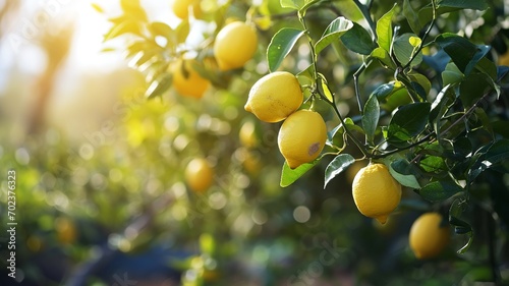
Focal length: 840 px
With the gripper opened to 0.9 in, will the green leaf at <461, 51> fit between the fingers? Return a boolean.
False
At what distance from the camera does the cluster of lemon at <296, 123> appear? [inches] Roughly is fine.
44
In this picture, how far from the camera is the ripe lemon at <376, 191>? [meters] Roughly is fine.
1.14
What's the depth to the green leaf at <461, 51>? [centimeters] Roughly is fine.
116
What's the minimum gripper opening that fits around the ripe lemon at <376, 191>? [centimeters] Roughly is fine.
7
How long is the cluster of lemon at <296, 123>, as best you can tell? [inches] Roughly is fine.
5
